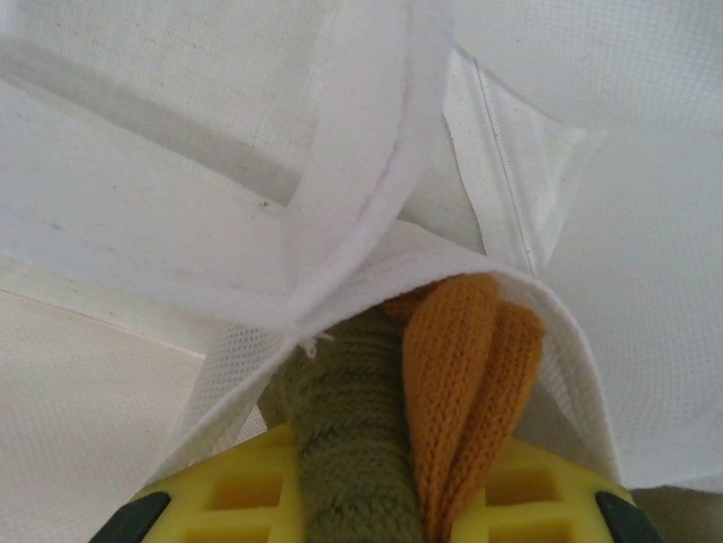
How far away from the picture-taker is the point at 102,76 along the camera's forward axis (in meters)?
0.11

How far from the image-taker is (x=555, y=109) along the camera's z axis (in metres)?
0.13

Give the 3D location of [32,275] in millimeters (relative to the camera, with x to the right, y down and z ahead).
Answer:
(-97, 0, 130)

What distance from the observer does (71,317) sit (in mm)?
136

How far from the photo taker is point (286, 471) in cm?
6.9

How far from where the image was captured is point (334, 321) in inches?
2.97

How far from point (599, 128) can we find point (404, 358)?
0.10m

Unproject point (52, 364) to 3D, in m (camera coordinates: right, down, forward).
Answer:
(-0.099, 0.028, 0.140)

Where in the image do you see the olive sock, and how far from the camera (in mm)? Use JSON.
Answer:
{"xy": [345, 442], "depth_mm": 63}

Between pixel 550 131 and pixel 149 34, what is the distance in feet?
0.37

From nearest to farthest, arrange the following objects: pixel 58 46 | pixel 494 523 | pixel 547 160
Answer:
pixel 494 523 → pixel 58 46 → pixel 547 160

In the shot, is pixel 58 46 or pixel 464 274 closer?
pixel 464 274

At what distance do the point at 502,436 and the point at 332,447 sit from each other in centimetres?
2.4

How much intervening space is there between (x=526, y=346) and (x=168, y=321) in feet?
0.37

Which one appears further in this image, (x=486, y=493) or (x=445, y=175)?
(x=445, y=175)

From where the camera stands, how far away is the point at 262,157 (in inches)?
4.96

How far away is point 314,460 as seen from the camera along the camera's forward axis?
6.3 cm

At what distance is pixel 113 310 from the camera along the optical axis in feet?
0.45
